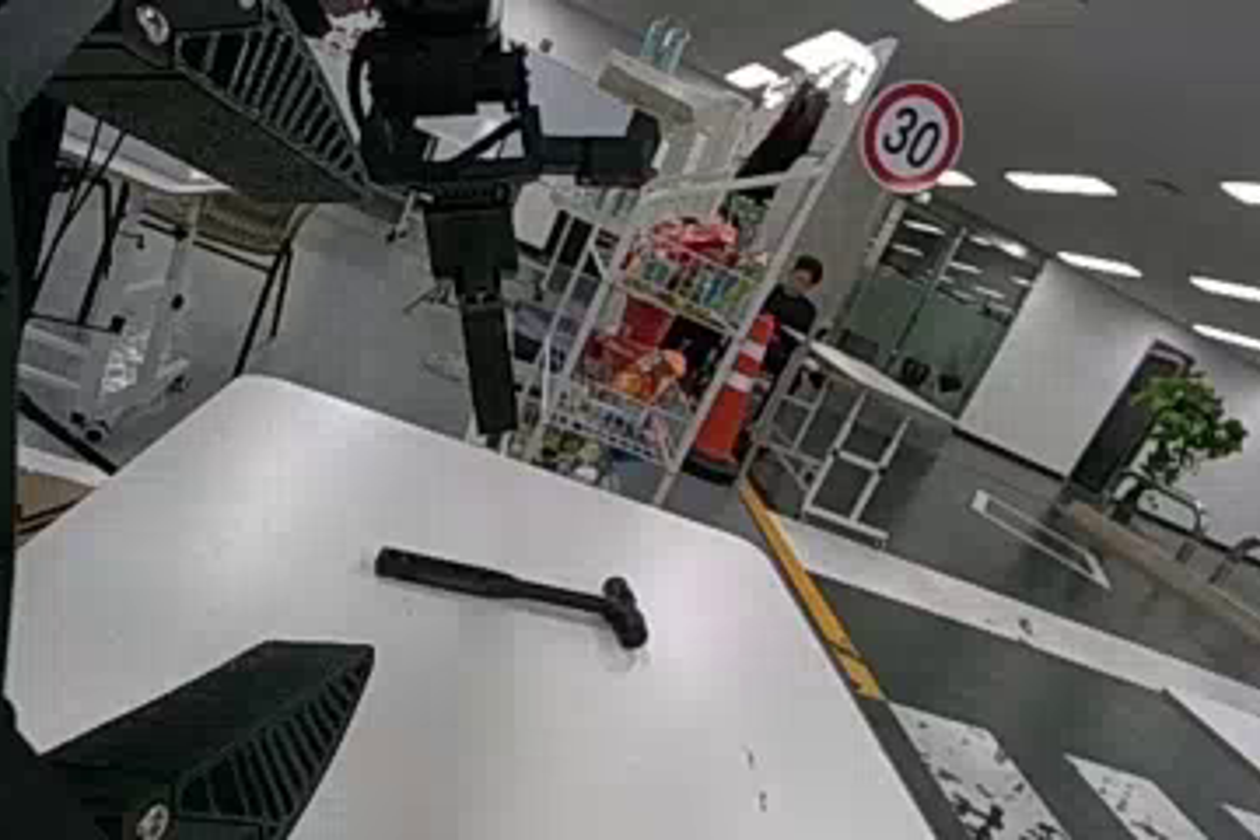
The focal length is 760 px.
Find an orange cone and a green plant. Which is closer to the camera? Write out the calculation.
Orange cone: at (715, 463), depth ≈ 363.4 cm
Green plant: at (1198, 435), depth ≈ 592.0 cm
Comparison: 363.4 < 592.0
Closer to the camera: orange cone
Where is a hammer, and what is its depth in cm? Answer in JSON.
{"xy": [407, 568], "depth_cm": 53.5}
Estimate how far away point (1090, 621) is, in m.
4.063
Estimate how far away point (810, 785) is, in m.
0.518
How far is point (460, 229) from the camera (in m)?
0.472
